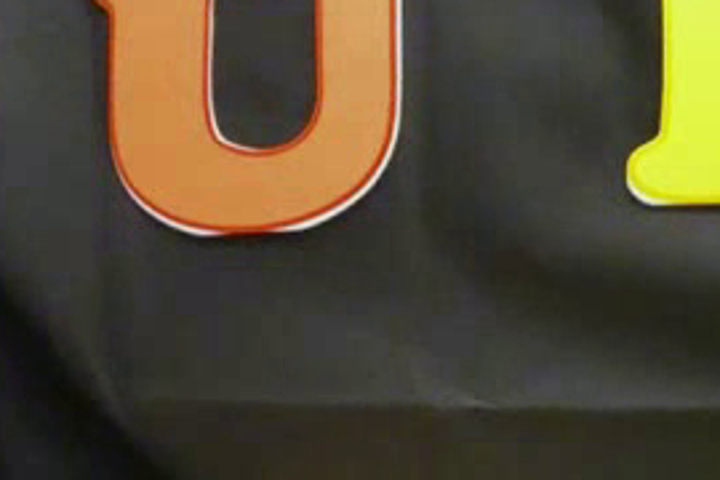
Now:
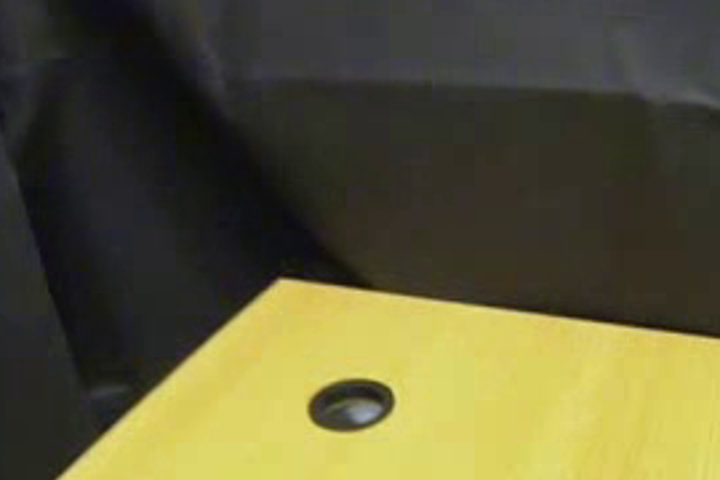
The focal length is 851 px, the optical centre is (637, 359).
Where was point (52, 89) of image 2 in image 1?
out of view
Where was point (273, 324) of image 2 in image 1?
out of view
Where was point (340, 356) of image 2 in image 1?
out of view
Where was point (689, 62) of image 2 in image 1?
[460, 368]
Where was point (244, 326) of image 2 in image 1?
out of view
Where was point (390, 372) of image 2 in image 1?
out of view
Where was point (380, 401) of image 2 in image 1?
out of view
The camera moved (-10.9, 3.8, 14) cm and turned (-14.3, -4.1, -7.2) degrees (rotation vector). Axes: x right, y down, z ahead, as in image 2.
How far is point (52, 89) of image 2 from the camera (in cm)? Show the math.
In image 1: out of view, so can't triangulate
Depth ~ 52.2 cm
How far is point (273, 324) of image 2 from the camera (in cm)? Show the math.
In image 1: out of view, so can't triangulate
Depth ~ 56.2 cm
